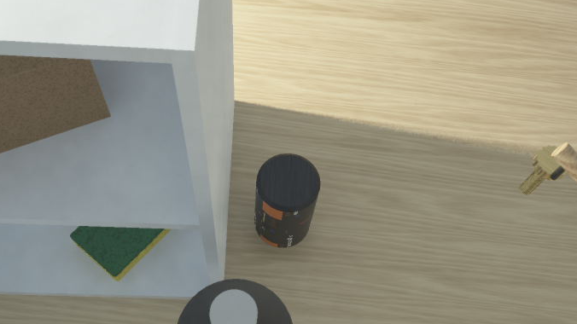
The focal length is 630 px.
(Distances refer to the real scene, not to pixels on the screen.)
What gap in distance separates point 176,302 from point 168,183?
243 mm

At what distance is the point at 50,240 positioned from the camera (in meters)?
0.717

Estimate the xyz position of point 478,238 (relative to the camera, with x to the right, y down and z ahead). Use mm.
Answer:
(230, 92, 764)

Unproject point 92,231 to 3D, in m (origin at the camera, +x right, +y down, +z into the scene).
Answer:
(-0.215, 0.077, 0.699)

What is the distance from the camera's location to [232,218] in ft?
2.476

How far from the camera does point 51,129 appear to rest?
1.678 ft

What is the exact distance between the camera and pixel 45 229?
2.369ft

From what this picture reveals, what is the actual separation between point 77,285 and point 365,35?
500mm

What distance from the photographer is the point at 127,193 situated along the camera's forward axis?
19.79 inches

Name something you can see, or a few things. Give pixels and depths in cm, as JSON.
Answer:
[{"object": "bolt", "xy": [541, 170], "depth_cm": 34.7}, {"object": "can", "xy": [285, 199], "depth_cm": 63.7}]

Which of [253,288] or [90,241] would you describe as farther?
[90,241]

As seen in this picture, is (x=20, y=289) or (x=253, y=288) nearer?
(x=253, y=288)

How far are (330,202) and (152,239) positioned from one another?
0.217 m

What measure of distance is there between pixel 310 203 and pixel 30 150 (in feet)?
0.879

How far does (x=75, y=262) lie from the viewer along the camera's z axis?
708mm

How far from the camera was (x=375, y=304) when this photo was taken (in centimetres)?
72.0

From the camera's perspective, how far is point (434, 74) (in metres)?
0.866
